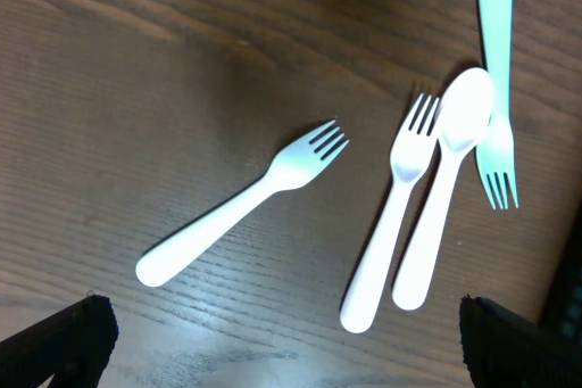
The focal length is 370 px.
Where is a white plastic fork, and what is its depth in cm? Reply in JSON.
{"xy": [307, 156], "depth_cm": 22.9}
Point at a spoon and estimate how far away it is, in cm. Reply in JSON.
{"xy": [466, 104], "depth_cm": 23.1}
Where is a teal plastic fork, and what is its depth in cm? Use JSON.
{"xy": [493, 151], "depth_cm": 24.0}
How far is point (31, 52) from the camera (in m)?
0.22
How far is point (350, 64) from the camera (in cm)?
23.3
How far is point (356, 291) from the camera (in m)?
0.24
